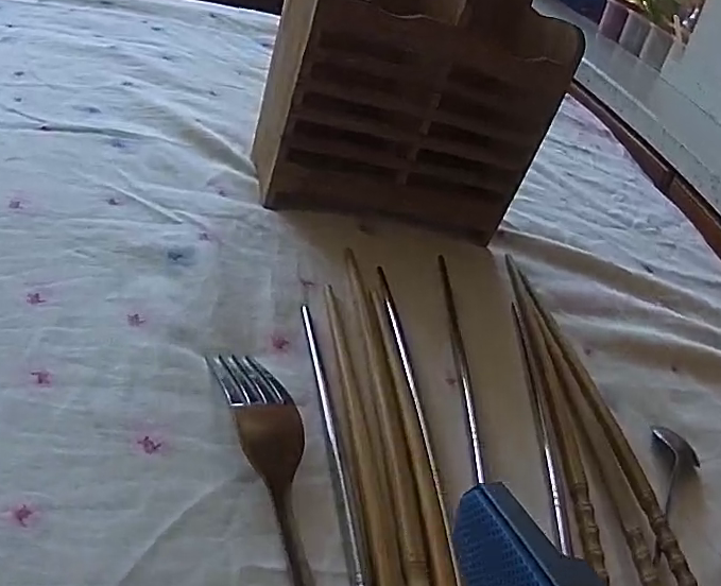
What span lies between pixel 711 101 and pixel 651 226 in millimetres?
575

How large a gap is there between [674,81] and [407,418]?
40.02 inches

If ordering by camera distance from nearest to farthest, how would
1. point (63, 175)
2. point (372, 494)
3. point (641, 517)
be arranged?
1. point (372, 494)
2. point (641, 517)
3. point (63, 175)

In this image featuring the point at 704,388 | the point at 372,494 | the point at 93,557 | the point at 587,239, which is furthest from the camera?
the point at 587,239

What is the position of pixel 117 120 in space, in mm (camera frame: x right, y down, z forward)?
(-135, -100, 347)

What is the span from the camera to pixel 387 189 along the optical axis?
344mm

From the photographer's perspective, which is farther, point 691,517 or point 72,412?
point 691,517

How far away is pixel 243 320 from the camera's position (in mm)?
256

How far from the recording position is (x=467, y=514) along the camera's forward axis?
115mm

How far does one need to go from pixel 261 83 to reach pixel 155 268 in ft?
0.801

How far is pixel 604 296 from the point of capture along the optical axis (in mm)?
391

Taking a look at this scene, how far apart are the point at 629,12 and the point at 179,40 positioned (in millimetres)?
985

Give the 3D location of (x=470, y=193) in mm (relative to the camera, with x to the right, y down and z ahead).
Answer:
(63, -54, 360)

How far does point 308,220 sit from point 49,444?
0.616ft

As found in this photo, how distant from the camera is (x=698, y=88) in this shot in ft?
3.144

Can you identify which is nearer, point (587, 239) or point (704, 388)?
point (704, 388)

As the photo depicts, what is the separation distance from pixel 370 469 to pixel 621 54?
1.022m

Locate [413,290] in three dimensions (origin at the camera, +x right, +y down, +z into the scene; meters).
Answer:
(0.026, -0.001, 0.318)

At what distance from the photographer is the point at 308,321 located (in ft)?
0.885

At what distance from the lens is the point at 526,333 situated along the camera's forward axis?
326 mm

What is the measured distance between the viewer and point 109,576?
0.156 metres

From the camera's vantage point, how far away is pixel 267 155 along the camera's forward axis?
33.1 centimetres

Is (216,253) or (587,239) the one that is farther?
(587,239)
